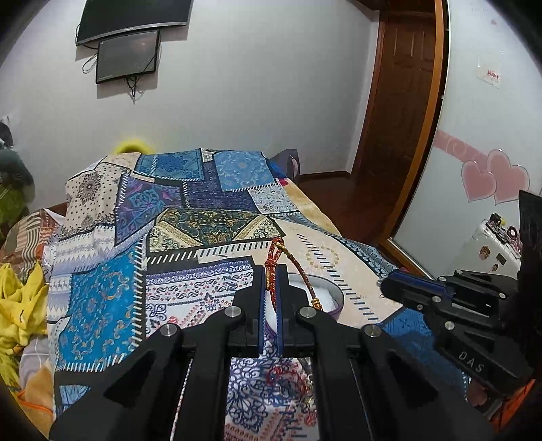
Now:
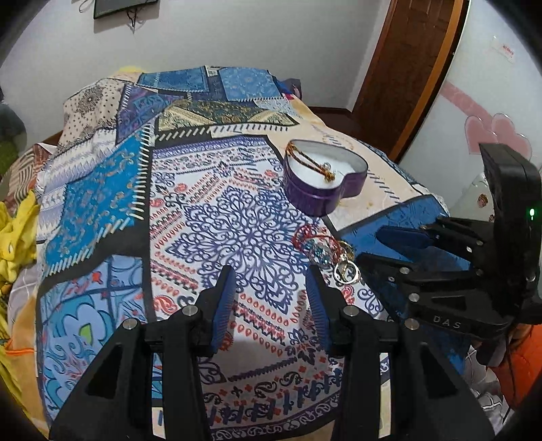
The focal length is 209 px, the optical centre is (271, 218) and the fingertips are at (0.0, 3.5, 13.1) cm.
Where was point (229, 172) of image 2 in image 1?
[214, 306]
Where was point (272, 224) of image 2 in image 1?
[250, 362]
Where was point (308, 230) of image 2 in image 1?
[281, 366]
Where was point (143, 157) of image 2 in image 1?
[137, 283]
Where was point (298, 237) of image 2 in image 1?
[272, 375]
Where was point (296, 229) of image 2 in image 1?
[271, 366]
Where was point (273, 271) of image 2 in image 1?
[248, 402]
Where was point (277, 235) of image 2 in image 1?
[253, 372]
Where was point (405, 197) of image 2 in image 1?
[384, 315]
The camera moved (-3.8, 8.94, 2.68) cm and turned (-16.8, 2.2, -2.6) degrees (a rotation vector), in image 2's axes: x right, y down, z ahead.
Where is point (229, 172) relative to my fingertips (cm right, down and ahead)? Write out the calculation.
In image 1: (214, 306)
Lens distortion: too large to triangulate
Depth by eye ≈ 24.3 cm
Right of the camera ≈ -5.0 cm
Down from the camera ≈ -5.5 cm
From the fingertips = (right, down, depth) − fingertips = (-5.0, -5.5, 24.3) − (0.0, 3.5, 13.1) = (-5.0, -9.0, 11.2) cm
Between the fingers? no
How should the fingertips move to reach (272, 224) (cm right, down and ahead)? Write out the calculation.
In image 1: (250, 362)
Lens distortion: too large to triangulate
Depth by eye ≈ 19.9 cm
Right of the camera = (x − centre x) × depth ÷ focal length = (272 − 271) × 19.9 ÷ 209 = 0.1 cm
Down from the camera = (y − centre y) × depth ÷ focal length = (224 − 218) × 19.9 ÷ 209 = 0.6 cm
From the fingertips = (right, down, depth) − fingertips = (0.1, 0.6, 19.9) − (0.0, 3.5, 13.1) = (0.1, -2.9, 6.8) cm
Between the fingers? no
